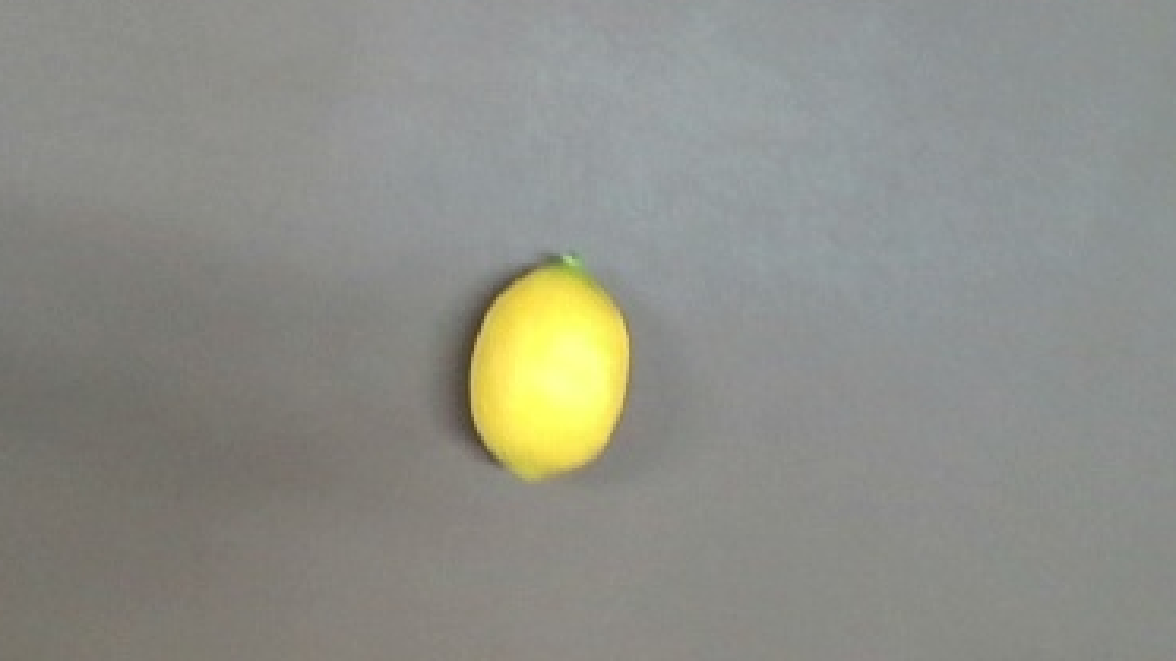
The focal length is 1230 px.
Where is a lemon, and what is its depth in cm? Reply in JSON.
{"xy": [548, 368], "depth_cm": 46.3}
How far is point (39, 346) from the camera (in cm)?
52.2
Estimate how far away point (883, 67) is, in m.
0.512
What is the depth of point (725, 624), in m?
0.523
